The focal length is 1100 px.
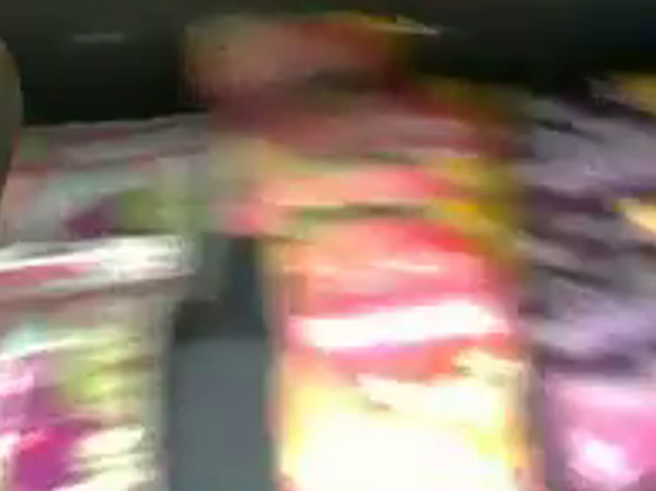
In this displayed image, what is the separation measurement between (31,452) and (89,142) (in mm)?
194

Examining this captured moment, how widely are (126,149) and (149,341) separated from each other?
0.408ft

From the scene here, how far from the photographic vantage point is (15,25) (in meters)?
0.631

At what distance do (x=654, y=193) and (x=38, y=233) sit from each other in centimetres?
33.9

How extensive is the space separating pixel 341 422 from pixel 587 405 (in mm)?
121

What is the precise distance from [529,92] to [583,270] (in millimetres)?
126

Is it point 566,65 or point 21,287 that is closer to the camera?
point 21,287

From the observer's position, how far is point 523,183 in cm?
62.2

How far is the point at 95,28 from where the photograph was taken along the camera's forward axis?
0.641 meters

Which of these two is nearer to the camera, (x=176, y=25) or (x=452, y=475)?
(x=452, y=475)

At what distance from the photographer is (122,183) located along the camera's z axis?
0.625 m

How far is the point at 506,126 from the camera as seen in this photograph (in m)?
0.644

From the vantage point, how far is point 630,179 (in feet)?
2.029

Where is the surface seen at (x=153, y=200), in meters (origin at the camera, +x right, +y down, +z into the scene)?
(-0.096, -0.025, 0.616)

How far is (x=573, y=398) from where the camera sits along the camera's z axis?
0.551 meters

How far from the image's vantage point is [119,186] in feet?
2.050

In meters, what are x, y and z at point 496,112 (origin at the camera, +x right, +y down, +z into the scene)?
(0.100, -0.078, 0.649)

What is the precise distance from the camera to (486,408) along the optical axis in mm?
544

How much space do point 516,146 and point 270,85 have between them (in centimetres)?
15.0

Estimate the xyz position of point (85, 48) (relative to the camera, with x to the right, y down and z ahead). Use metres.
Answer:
(-0.143, -0.116, 0.650)

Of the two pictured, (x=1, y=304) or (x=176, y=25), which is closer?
(x=1, y=304)
